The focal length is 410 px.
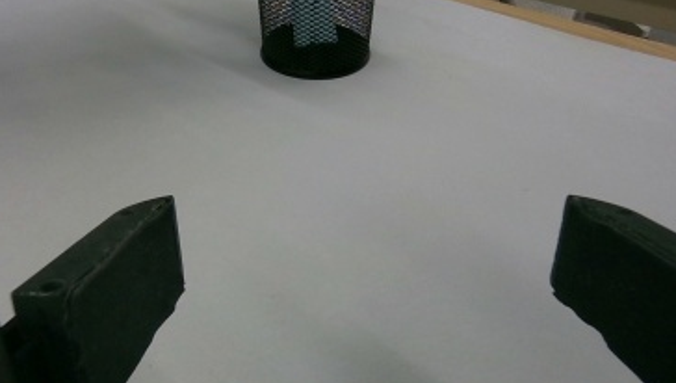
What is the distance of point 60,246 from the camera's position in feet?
0.57

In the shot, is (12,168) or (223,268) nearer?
(223,268)

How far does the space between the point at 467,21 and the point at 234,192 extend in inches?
11.11

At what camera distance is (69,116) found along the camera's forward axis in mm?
241

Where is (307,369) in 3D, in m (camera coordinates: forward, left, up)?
(0.142, 0.011, -0.062)

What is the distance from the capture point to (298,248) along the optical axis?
0.18 meters

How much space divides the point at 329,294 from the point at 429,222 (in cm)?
6.2

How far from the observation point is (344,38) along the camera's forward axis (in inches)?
10.56

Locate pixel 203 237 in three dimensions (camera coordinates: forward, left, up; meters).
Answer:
(0.181, 0.061, -0.020)

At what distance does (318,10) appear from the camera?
25.1 centimetres

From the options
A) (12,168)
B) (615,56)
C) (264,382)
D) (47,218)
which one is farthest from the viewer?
(615,56)

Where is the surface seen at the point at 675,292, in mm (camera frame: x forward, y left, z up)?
(67, -55, -17)

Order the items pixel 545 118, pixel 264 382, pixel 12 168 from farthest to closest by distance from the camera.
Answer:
1. pixel 545 118
2. pixel 12 168
3. pixel 264 382

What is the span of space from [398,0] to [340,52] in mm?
163

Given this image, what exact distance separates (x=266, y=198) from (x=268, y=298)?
2.20 inches

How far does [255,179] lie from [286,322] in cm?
8.2

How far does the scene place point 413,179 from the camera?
21.3 centimetres

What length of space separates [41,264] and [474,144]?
223mm

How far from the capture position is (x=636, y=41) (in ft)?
1.29

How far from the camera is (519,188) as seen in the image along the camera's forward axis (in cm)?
21.1

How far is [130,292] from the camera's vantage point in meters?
0.07

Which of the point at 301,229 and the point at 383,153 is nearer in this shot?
the point at 301,229

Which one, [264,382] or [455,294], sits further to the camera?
[455,294]
